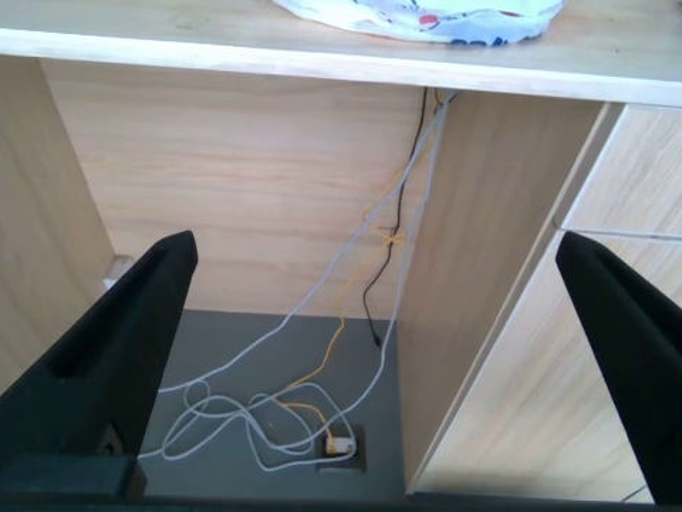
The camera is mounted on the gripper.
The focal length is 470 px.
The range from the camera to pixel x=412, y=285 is 112.8 cm.
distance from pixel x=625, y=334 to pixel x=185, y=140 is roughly 100.7 cm
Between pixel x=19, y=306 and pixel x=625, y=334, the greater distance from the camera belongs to pixel x=19, y=306.
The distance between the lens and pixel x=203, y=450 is 112.9 cm.
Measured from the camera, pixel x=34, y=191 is 90.2 cm away.
